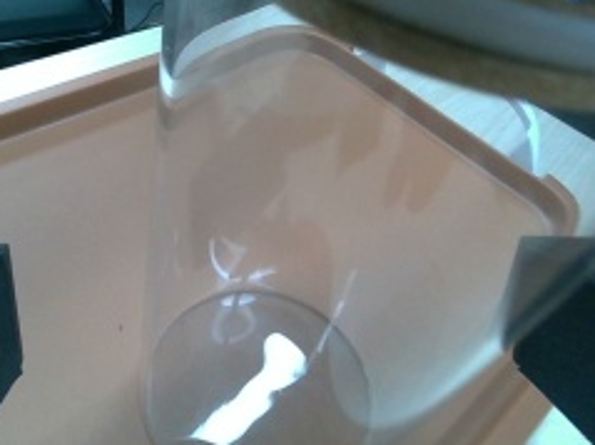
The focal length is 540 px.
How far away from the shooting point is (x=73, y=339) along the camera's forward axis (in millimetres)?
135

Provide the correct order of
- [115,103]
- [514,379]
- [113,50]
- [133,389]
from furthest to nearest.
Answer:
1. [113,50]
2. [115,103]
3. [514,379]
4. [133,389]

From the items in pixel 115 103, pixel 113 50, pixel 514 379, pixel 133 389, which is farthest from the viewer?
pixel 113 50

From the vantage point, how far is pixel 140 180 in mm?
179

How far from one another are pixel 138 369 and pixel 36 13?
79.2 cm

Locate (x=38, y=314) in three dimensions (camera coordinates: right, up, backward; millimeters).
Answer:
(-70, -25, -137)

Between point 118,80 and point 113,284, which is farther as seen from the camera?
point 118,80

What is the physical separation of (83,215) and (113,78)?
0.219 ft

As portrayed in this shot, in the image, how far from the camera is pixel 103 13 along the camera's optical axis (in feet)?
2.61

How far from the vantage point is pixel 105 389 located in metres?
0.13

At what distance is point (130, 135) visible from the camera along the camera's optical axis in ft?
0.63

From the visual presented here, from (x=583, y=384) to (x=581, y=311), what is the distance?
0.01 meters

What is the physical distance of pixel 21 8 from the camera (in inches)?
29.56

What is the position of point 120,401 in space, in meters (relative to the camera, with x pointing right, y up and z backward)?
(-0.044, -0.045, -0.128)

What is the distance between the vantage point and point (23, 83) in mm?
308

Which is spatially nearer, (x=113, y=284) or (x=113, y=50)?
(x=113, y=284)

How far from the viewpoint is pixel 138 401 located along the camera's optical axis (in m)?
0.13

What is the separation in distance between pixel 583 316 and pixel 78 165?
0.495 ft

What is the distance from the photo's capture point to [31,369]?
126mm

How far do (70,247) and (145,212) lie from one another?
2.7cm

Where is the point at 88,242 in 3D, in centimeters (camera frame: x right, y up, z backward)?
(-6.4, -0.6, -15.7)

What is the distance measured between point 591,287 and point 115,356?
0.11 meters
